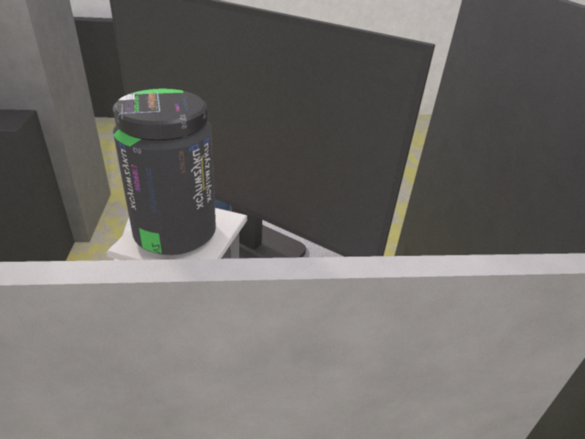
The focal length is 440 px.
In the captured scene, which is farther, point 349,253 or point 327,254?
point 327,254

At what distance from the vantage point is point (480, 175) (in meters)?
0.840

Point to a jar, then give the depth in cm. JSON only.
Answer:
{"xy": [166, 169], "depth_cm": 32.3}

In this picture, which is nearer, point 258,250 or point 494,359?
point 494,359

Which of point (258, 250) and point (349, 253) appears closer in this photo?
point (349, 253)

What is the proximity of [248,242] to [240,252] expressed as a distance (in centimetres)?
2.4

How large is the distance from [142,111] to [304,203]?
0.414 m

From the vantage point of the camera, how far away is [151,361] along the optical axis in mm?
299

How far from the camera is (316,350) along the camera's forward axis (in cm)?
31.0

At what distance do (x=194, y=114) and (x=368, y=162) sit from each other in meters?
0.336

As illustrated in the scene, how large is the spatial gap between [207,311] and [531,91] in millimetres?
656

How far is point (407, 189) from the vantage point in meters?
2.835

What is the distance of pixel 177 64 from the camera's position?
719mm

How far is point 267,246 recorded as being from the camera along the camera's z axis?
86.4 centimetres

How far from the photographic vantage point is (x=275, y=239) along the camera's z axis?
882 millimetres

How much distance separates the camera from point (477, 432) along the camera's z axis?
0.405 metres

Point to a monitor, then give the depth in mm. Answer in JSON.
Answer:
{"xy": [287, 115], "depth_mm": 644}

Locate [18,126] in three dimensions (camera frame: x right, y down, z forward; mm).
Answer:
(-1044, -355, 1661)

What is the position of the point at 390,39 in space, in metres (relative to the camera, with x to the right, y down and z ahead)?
(0.115, -0.211, 0.512)
